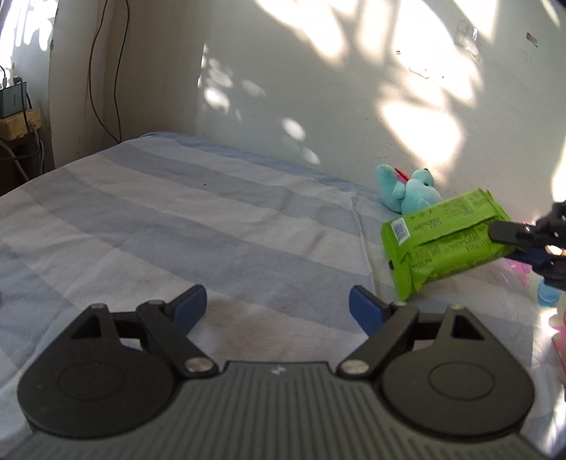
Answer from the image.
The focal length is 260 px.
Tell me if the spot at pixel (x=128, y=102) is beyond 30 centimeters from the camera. yes
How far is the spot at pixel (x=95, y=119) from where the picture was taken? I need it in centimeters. 41.0 centimeters
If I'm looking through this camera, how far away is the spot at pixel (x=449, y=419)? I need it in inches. 1.4 inches
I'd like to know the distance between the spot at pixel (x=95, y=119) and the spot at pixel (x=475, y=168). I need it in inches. 28.1 inches
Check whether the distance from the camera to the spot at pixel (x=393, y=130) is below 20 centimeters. no
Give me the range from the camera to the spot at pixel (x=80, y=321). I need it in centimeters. 7.2 centimeters
